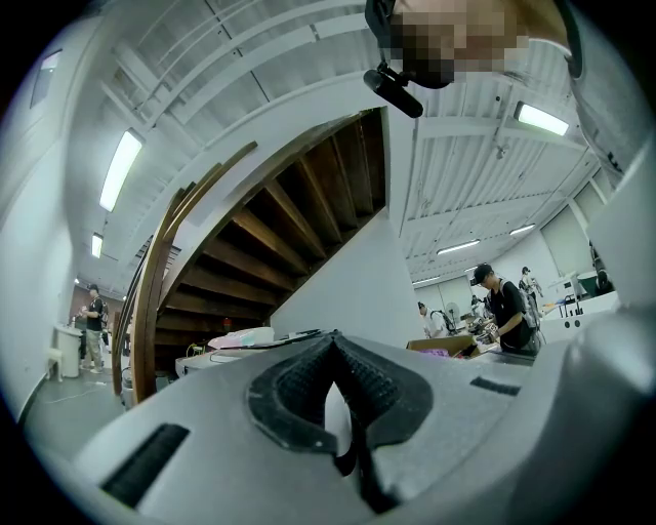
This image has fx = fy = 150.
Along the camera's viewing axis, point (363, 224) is 1.89 metres out.
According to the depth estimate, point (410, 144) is 1.03 metres from the camera.
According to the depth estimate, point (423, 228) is 2.68 metres from the camera.
